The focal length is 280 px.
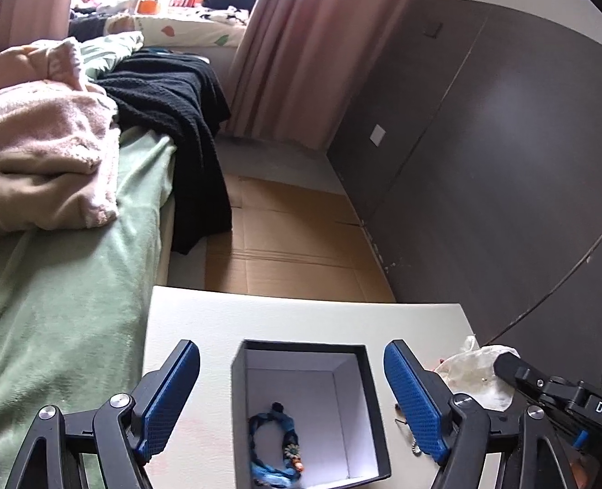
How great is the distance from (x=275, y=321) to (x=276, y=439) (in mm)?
117

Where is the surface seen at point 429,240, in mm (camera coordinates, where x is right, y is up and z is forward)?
(442, 21, 895)

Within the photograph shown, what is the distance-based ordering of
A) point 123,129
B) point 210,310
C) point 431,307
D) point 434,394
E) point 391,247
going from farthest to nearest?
point 391,247, point 123,129, point 431,307, point 210,310, point 434,394

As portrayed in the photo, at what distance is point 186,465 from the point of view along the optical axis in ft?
0.48

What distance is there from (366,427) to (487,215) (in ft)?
2.43

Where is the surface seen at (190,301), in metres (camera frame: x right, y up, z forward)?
(-0.105, -0.054, 0.249)

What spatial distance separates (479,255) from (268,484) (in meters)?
0.79

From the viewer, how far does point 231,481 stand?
150 mm

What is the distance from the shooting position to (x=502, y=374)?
0.14 metres

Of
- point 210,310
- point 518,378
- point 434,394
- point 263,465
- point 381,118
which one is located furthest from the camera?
point 381,118

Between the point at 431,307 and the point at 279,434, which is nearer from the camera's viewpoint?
the point at 279,434

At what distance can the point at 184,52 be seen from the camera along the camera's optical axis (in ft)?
3.59

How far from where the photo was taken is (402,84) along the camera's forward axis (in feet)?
3.51

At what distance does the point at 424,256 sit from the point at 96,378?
954 mm

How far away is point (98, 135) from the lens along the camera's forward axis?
30.6 centimetres

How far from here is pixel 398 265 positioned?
40.34 inches

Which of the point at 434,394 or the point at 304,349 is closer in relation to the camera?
the point at 434,394

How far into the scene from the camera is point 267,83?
4.045 feet

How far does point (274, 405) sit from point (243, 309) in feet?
0.33

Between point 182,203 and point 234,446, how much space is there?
0.60m

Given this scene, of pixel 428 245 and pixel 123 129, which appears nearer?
pixel 123 129

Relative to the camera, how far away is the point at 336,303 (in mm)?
315

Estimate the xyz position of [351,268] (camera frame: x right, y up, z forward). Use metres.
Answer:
(0.192, -0.091, 1.049)
